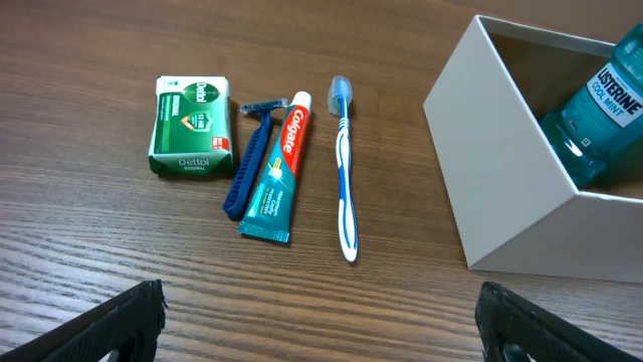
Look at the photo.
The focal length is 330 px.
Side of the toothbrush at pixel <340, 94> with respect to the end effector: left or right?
right
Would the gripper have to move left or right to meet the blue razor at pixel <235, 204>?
left
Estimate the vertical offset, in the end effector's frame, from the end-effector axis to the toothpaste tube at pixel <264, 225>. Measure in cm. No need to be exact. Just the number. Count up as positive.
-5
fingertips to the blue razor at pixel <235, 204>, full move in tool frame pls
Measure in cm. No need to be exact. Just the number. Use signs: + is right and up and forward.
-6, -4, 13
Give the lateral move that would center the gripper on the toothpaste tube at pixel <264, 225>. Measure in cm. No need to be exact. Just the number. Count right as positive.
-4
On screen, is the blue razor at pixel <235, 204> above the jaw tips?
yes
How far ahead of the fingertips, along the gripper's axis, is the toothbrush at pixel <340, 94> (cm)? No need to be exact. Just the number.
24
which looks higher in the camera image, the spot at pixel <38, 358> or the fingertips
the fingertips
